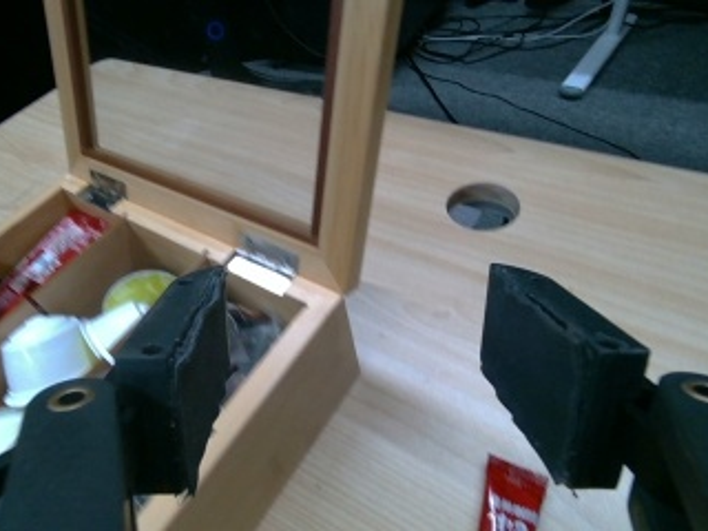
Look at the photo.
more remote of the red sachet at (512, 498) and the point at (392, 63): The red sachet at (512, 498).
Euclidean the point at (649, 193)–the red sachet at (512, 498): 0.232 metres.
depth of the point at (536, 167): 0.369 metres.
the point at (618, 403) distance from lens: 0.073 metres.
range to the point at (649, 193): 0.338 metres.
the point at (503, 65) depth (from camera): 1.666 metres.
camera depth of the point at (556, 25): 1.776 metres.
